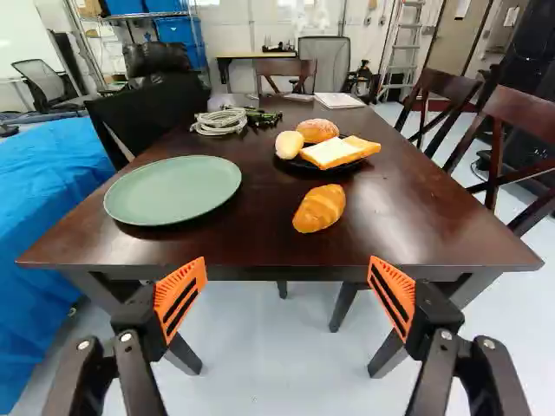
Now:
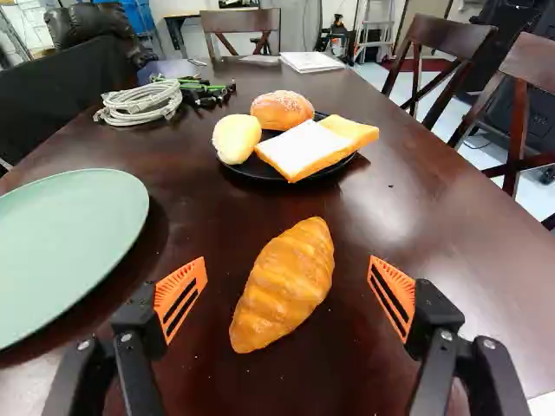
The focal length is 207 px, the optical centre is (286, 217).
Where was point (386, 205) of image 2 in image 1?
[380, 187]
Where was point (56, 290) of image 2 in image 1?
[199, 205]
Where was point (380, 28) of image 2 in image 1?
[403, 72]
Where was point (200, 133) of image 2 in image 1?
[259, 143]
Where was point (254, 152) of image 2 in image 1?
[299, 153]
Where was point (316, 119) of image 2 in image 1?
[339, 137]
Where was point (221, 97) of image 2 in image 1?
[273, 121]
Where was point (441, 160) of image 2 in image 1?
[423, 167]
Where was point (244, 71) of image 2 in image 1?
[284, 105]
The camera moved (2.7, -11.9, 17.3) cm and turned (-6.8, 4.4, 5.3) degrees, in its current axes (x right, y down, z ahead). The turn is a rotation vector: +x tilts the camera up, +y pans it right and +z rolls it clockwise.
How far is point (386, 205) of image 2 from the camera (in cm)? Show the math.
Same point in image 1: (380, 187)
Lens distortion: small
Corrected for the turn = (380, 187) rotated by (6.8, -4.4, -5.3) degrees = (359, 155)
Shift in y = 155 - 205 = -50 px
Pixels from centre = 155 - 217 = -62 px
Depth = (focal length × move down - pixels from centre × move ahead) / shift = (207 × (-11.9) - (-62) × 17.3) / (-50) = (-2463.3 - (-1072.6)) / (-50) = -1390.7 / (-50) = 27.8 cm
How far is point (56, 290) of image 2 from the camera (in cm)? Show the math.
Same point in image 1: (199, 205)
Lens distortion: too large to triangulate
Depth ≈ 18.9 cm
